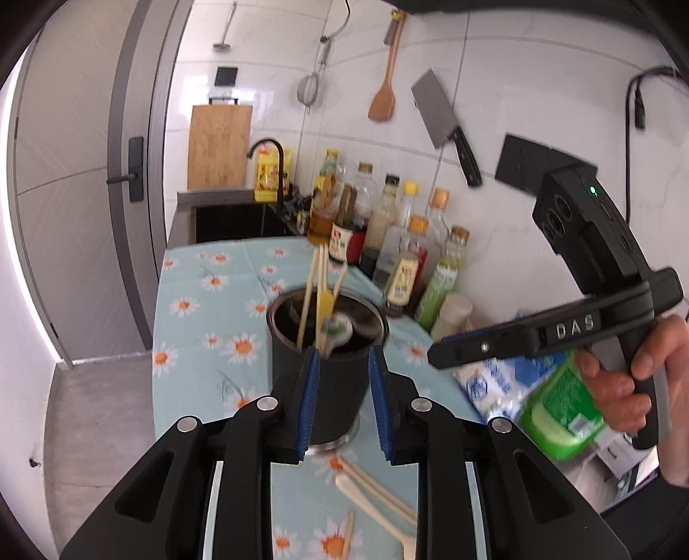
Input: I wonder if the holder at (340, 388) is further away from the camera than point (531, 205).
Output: No
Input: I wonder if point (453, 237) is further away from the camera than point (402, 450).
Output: Yes
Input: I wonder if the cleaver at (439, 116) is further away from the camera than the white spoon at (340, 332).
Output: Yes
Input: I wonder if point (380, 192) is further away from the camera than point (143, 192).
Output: No
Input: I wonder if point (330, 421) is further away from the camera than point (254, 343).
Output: No
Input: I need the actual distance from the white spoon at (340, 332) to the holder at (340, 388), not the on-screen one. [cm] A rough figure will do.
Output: 8 cm
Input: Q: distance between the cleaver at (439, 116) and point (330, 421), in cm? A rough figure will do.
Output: 56 cm
